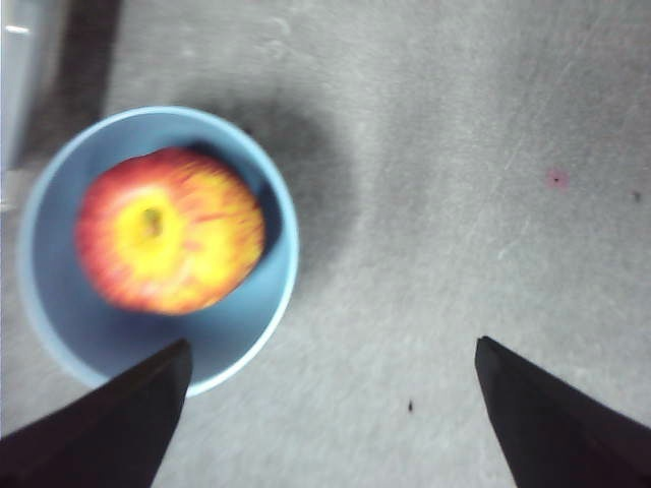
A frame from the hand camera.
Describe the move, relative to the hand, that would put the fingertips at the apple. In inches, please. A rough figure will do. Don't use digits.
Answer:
Left: three inches, up: zero inches, forward: three inches
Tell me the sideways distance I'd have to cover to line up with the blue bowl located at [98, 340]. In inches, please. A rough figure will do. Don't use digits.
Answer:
Left: four inches
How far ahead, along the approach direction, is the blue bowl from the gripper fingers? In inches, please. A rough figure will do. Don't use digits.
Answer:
Three inches
